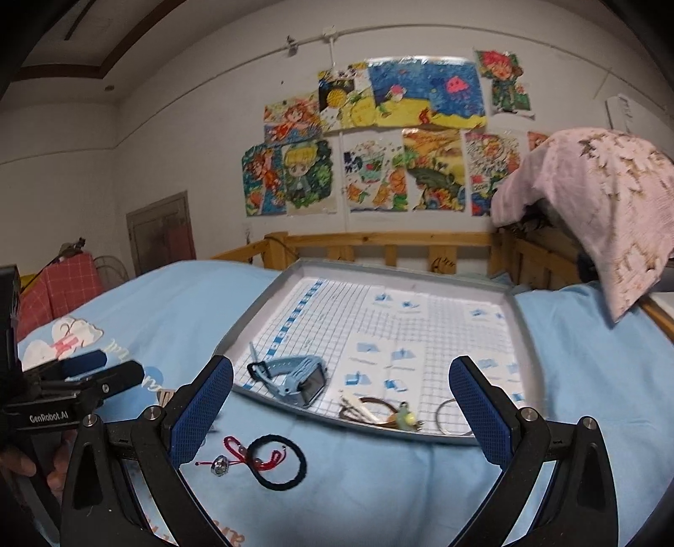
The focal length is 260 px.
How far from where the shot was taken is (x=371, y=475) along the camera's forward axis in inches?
6.62

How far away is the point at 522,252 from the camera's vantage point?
792 mm

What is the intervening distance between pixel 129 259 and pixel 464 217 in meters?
2.574

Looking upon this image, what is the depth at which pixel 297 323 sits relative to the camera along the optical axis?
0.341 meters

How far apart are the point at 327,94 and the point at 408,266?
0.892 m

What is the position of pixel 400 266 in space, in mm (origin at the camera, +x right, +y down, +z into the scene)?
(271, -79, 1126)

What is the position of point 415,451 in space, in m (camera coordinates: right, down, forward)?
(0.067, 0.147, 0.186)

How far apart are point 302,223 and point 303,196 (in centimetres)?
12.9

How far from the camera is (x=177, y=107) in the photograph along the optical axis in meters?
1.196

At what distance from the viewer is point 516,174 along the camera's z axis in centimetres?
68.6

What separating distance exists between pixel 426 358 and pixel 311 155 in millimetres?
1093

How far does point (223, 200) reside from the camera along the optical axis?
1309 mm

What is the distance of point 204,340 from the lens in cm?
30.7

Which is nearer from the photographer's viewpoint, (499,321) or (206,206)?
(499,321)

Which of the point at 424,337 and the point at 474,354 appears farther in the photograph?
the point at 424,337

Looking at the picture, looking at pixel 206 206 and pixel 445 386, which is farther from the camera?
pixel 206 206

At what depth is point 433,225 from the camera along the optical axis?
105.2 centimetres
